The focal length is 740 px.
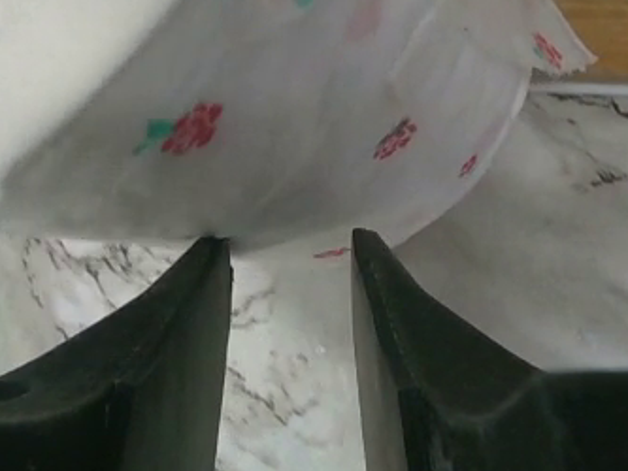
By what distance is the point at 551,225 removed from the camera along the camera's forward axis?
0.582 ft

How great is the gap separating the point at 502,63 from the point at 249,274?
10.3 centimetres

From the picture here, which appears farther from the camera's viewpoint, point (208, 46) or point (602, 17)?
point (602, 17)

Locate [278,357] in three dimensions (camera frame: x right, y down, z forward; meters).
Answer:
(-0.010, 0.033, 0.207)

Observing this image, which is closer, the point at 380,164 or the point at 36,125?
the point at 36,125

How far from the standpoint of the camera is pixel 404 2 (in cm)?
10.4

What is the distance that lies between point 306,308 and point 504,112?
0.269 ft

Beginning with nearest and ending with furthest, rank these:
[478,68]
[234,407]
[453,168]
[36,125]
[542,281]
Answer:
[36,125]
[478,68]
[453,168]
[542,281]
[234,407]

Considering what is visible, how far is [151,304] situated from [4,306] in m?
0.173

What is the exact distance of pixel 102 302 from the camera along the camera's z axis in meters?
0.237

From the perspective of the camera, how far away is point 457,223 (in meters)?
0.187

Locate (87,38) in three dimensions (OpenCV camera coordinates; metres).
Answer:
(-0.024, -0.021, 0.076)

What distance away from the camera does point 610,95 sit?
6.79 inches

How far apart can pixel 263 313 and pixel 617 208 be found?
0.097 meters

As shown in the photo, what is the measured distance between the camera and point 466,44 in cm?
12.3

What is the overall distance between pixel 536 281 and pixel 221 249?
0.083 meters

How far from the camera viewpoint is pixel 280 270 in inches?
8.24

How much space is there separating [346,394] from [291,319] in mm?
25

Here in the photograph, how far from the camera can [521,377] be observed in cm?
7.8

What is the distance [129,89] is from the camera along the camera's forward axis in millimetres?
81

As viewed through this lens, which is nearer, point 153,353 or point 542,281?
point 153,353

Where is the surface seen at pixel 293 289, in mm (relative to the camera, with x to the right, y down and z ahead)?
(-6, 14, 207)

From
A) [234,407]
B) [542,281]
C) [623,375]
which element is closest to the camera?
[623,375]
